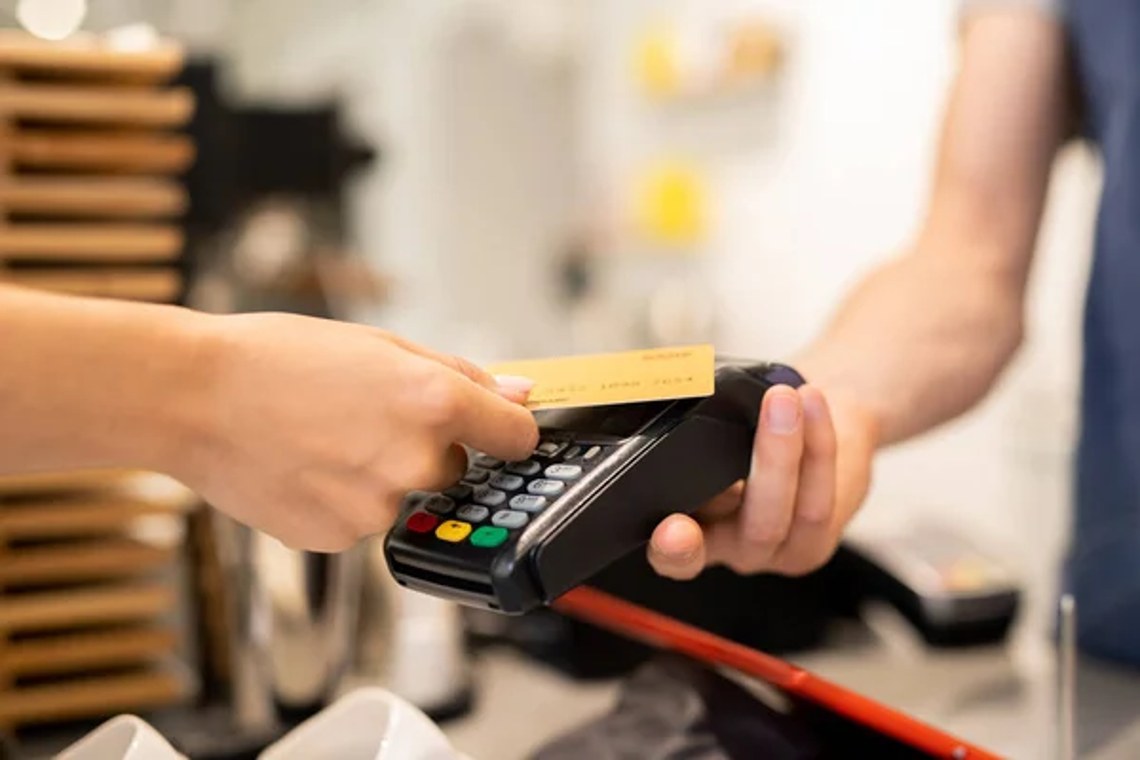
Operator: Estimate depth: the card held over terminal at column 616, row 377. I need it in m. Answer in JSON.
Robot: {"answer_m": 0.566}
